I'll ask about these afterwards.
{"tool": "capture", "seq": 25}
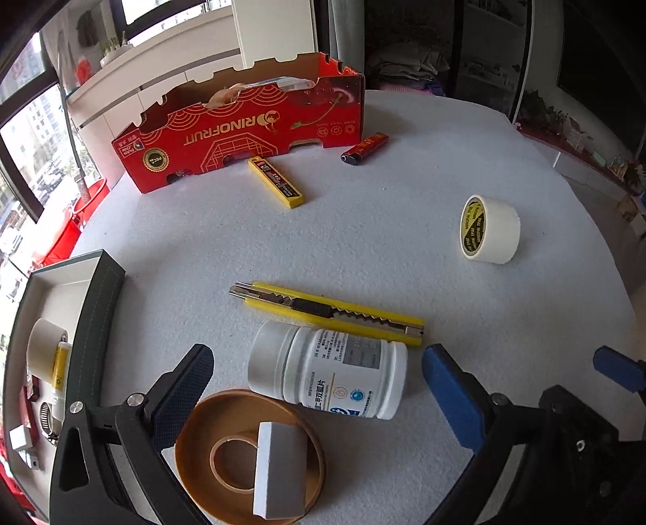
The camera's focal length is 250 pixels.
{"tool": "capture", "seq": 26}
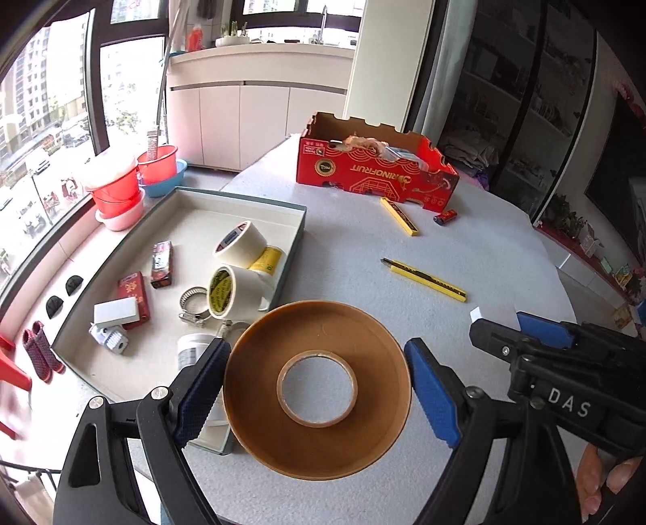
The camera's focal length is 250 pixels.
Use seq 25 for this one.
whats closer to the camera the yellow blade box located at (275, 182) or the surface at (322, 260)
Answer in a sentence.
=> The surface at (322, 260) sits closer.
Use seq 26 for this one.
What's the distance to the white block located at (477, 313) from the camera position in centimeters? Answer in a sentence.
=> The white block located at (477, 313) sits about 14.5 centimeters away.
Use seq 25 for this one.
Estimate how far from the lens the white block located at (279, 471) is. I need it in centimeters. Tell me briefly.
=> Roughly 8.5 centimeters.
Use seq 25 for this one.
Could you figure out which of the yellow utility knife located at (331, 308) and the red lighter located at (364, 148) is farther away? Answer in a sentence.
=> The red lighter is the more distant one.
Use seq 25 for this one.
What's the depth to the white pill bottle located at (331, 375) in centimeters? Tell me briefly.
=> 9.9 centimeters, roughly.
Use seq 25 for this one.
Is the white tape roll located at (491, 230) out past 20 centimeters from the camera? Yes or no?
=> no
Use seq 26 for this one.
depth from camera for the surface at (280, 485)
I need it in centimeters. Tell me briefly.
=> 13.9 centimeters from the camera.
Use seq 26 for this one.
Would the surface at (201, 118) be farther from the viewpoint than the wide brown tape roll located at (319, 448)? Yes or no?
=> yes
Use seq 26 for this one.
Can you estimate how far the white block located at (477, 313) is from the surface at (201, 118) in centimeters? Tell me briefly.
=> Roughly 162.4 centimeters in a straight line.
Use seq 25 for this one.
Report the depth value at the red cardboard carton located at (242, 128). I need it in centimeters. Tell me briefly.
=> Depth: 22.0 centimeters.
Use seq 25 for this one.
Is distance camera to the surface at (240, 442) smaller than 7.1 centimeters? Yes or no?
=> no
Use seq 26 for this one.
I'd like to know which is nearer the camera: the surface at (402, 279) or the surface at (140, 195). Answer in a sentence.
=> The surface at (402, 279) is the nearer one.
